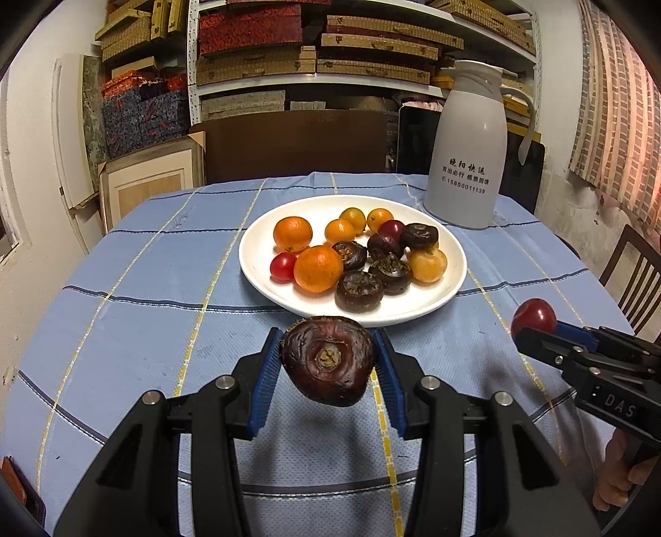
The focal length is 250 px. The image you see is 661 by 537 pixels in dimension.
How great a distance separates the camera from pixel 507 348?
19.7 centimetres

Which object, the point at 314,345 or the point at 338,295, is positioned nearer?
the point at 314,345

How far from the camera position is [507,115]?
94.0 cm

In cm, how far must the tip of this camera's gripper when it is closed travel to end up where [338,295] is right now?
9.9

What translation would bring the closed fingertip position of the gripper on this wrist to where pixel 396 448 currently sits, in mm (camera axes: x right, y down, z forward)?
(48, 85, 7)

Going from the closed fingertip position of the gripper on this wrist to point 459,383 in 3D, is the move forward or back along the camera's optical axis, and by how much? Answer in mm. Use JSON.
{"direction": "forward", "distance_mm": 44}

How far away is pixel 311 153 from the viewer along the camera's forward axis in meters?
1.041

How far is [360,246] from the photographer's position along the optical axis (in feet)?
0.913

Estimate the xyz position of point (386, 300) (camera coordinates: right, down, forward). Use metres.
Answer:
(0.058, 0.028, 0.242)

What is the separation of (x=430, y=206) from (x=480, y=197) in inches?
3.89

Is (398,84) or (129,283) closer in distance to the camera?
(129,283)

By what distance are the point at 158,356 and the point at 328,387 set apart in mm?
182

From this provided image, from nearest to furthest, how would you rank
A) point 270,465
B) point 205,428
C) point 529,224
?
point 205,428
point 270,465
point 529,224

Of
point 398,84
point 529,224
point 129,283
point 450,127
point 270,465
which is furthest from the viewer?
point 398,84

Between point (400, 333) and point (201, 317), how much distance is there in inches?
7.59

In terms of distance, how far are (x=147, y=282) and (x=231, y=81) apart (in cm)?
102.8

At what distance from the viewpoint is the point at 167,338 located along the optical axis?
0.205 meters

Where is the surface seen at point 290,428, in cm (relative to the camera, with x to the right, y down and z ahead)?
(-2.5, 10.8, 15.1)

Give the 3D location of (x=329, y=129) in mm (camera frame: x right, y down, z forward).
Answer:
(13, -628, 993)

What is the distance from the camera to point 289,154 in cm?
103.1

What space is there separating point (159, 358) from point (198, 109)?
116.0 centimetres

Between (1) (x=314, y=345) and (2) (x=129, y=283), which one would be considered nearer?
(1) (x=314, y=345)

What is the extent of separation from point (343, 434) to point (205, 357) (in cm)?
13.0

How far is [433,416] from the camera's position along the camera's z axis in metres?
0.063

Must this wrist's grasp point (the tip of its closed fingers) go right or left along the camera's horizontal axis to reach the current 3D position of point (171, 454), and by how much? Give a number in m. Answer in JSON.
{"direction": "left", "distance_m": 0.049}

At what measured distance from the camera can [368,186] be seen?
0.515 meters

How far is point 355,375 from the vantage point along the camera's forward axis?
0.099 meters
